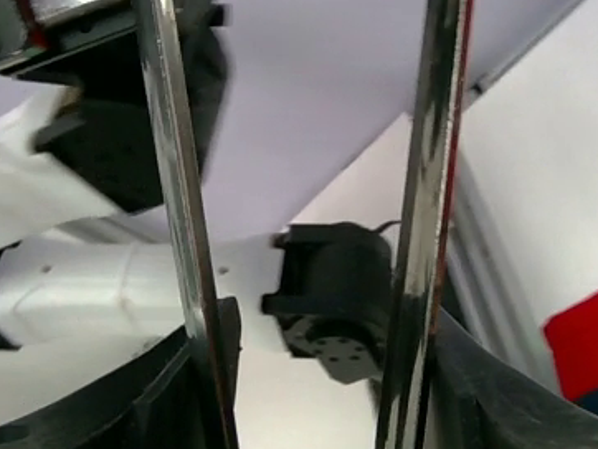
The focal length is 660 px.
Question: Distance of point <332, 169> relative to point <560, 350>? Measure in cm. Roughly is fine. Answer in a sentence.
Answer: The distance of point <560, 350> from point <332, 169> is about 38 centimeters.

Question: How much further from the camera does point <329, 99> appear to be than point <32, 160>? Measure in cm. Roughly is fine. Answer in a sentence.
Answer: Relative to the camera, point <329, 99> is deeper than point <32, 160> by 36 centimeters.

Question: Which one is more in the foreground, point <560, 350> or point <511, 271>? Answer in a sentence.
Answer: Measured from the camera, the closer of point <560, 350> and point <511, 271> is point <560, 350>.

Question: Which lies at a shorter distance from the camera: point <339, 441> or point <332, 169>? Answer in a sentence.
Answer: Of point <332, 169> and point <339, 441>, the one nearer the lens is point <339, 441>.

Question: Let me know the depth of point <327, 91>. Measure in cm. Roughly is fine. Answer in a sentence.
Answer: The photo places point <327, 91> at a depth of 66 centimeters.

